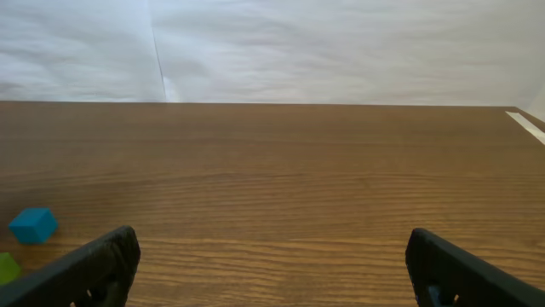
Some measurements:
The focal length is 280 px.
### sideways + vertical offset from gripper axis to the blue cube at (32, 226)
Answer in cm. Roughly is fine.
26 centimetres to the left / 13 centimetres down.

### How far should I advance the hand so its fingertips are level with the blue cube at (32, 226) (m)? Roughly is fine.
Approx. 0.14 metres.

